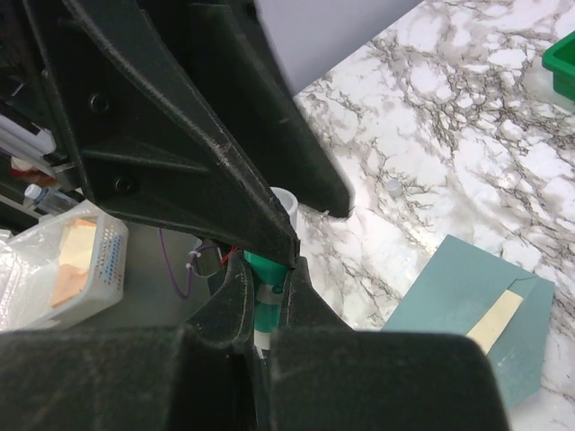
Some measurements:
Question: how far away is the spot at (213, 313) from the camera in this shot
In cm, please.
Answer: 8.6 cm

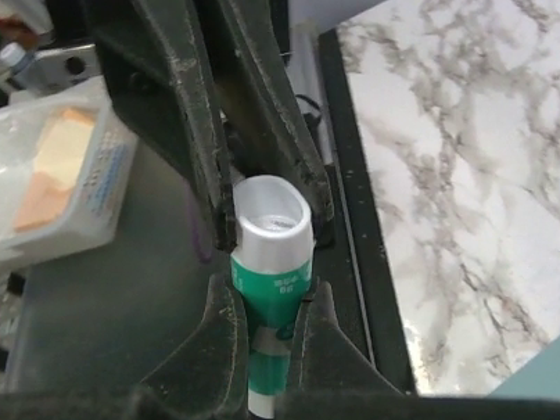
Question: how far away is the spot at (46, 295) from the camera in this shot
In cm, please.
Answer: 78.2 cm

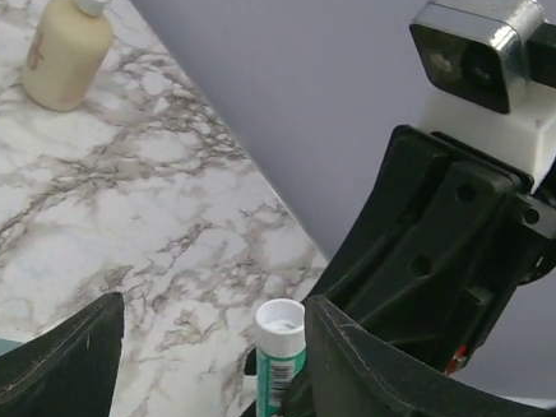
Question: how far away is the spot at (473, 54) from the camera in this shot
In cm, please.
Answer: 19.1 cm

